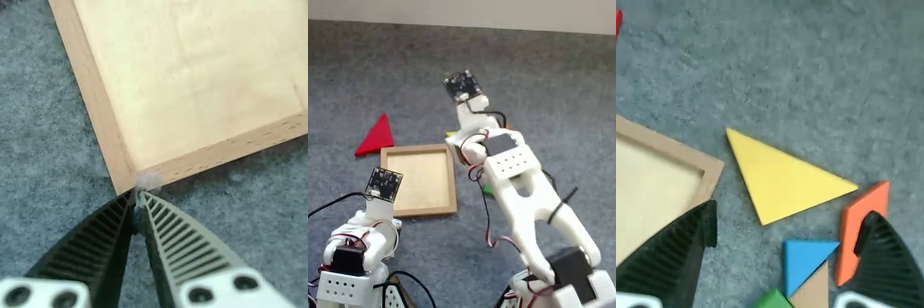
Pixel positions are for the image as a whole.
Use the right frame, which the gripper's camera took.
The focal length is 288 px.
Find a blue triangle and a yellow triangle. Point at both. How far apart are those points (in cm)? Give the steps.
Blue triangle: pixel (800, 260), depth ~ 17.8 cm
Yellow triangle: pixel (780, 176), depth ~ 18.9 cm
Difference across the image ~ 5.2 cm
Depth difference = 18.9 - 17.8 = 1.1 cm
Total distance = sqrt(difference across the image**2 + depth difference**2) = sqrt(5.2**2 + 1.1**2) = 5.3 cm
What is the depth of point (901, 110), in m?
0.208
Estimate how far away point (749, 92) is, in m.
0.206
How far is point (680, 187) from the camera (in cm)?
18.9
